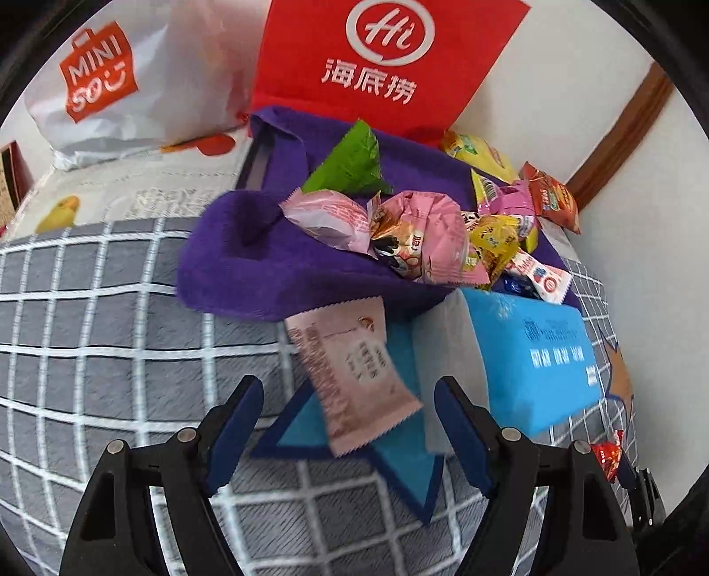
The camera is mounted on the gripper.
When the spot at pixel (482, 147) and the spot at pixel (559, 200) are compared by camera distance, the farther is the spot at pixel (559, 200).
Of the spot at pixel (264, 473) and the spot at pixel (180, 201), the camera is closer to the spot at pixel (264, 473).
The spot at pixel (559, 200) and the spot at pixel (443, 225) sit about 504 mm from each other.
The range from the camera to the spot at pixel (340, 258) is 180 mm.
